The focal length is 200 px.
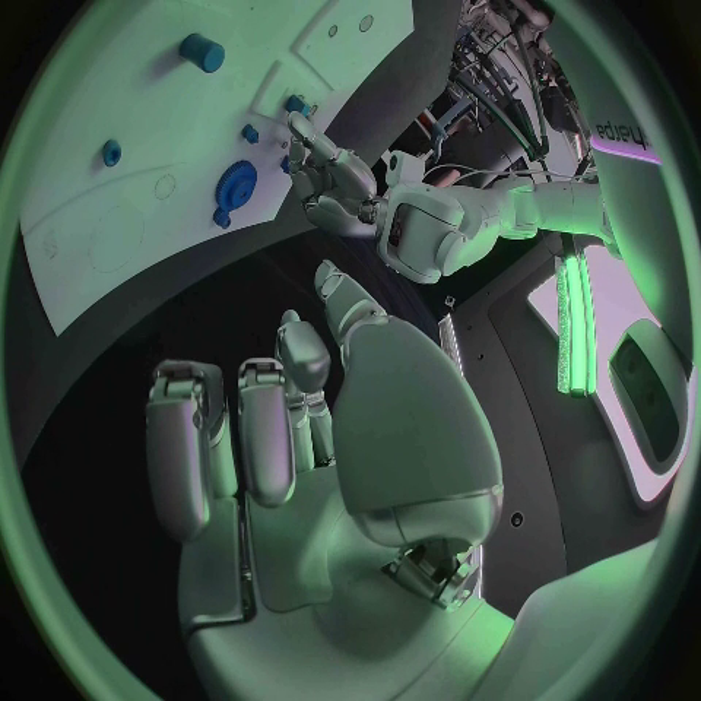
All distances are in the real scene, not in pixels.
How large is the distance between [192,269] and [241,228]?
0.106 metres

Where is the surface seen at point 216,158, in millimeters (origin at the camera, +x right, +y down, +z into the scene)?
(-138, -166, 146)

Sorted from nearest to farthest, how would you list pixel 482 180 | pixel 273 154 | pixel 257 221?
pixel 273 154
pixel 257 221
pixel 482 180

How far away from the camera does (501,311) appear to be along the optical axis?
1.833m

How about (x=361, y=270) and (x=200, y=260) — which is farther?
(x=361, y=270)

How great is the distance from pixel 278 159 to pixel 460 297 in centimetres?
280.6

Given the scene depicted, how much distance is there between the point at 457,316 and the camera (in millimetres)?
2359

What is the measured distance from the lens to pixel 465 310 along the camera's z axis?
2.325 metres

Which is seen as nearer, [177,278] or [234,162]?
[234,162]

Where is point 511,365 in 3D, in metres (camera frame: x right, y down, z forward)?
(1.485, 0.110, 1.383)

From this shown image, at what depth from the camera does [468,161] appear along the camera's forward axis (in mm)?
1007

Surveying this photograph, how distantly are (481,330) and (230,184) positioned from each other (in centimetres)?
239.5

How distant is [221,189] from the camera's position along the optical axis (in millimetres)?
178

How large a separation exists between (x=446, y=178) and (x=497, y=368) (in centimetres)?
143.1

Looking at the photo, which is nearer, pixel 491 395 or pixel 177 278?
pixel 177 278

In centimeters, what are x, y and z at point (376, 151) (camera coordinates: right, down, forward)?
(9.5, -49.3, 48.5)

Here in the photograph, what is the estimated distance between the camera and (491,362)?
156.8 centimetres

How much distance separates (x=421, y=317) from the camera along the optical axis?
233.0 centimetres

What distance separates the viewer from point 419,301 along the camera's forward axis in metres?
2.533

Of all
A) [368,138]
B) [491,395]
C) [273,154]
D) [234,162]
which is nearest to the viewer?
[234,162]

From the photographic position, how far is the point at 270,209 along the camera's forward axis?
329 millimetres

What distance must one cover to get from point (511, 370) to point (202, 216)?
2040mm

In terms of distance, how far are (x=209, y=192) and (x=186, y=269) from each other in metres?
0.118
